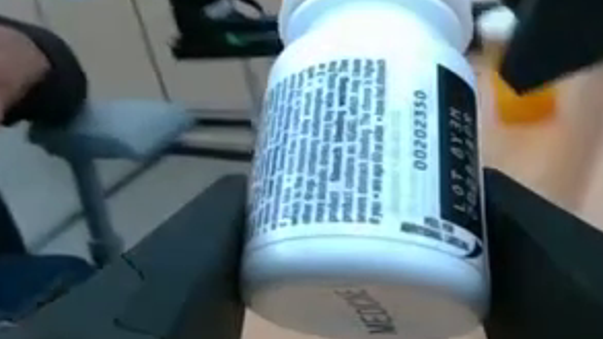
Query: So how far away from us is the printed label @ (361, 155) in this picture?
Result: 8.8 centimetres, roughly.
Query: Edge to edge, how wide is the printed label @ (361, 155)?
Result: Probably around 3.1 centimetres.
